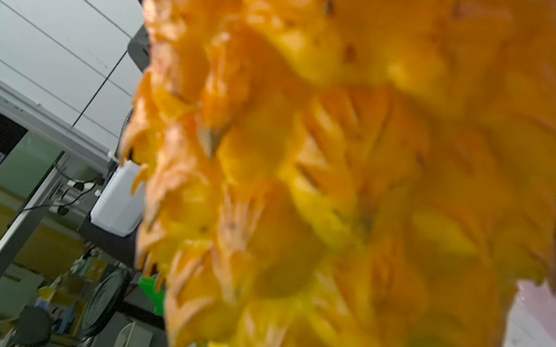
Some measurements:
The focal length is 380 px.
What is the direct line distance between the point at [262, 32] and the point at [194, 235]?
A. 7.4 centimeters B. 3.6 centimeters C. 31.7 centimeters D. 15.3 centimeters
B.
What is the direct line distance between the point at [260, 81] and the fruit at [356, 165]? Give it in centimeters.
2.0 centimeters
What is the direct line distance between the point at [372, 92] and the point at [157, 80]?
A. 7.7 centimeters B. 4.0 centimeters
B.
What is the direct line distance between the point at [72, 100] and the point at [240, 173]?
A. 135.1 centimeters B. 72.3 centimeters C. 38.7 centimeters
B.
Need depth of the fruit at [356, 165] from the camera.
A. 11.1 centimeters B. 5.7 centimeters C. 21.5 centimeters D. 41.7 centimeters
B.
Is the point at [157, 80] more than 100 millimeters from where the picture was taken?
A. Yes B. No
B.
